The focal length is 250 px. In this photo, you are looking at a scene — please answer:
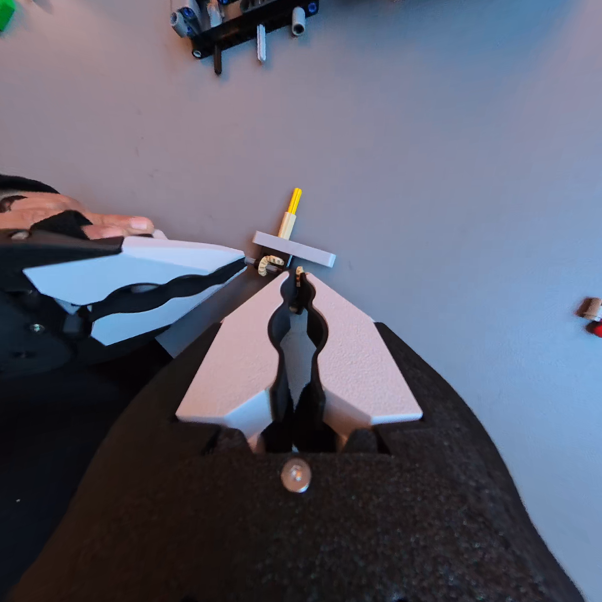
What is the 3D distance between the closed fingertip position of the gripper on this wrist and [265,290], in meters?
0.043

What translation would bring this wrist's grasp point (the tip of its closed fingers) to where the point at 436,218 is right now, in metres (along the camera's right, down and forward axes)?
(0.072, -0.028, -0.020)

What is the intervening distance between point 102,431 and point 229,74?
10.73 inches

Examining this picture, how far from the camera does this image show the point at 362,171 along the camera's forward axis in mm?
143

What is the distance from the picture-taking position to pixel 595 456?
4.67 inches

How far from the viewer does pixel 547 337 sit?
0.121 metres

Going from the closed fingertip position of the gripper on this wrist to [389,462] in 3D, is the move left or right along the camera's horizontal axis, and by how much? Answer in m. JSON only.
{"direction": "right", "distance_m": 0.019}

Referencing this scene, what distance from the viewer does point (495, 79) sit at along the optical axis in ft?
0.384

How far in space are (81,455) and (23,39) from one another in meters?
0.376

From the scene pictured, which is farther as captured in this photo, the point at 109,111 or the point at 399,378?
the point at 109,111

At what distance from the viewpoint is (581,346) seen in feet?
0.382

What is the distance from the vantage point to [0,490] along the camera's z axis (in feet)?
0.506

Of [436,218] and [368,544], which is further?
[436,218]

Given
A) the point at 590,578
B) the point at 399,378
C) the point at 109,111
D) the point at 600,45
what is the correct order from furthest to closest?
the point at 109,111, the point at 590,578, the point at 600,45, the point at 399,378

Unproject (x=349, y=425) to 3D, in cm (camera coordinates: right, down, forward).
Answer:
(1.3, 3.3, 6.7)

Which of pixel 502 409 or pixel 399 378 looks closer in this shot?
pixel 399 378

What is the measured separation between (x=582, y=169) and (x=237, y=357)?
0.537 feet

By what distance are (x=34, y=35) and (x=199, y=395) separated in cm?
38.2

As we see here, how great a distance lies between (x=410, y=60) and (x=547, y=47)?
56 millimetres

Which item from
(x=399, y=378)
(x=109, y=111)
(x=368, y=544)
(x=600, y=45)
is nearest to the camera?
(x=368, y=544)

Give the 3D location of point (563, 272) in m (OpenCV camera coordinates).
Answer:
(0.120, -0.013, 0.116)

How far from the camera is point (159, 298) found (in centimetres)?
15.7

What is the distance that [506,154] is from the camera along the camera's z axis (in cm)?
11.9

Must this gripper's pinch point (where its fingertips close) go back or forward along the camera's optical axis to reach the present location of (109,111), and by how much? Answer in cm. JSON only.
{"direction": "forward", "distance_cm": 5.7}

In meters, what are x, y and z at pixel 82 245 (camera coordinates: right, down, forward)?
(-0.102, -0.026, 0.118)

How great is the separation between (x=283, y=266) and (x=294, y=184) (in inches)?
2.03

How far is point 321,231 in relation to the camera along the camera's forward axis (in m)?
0.156
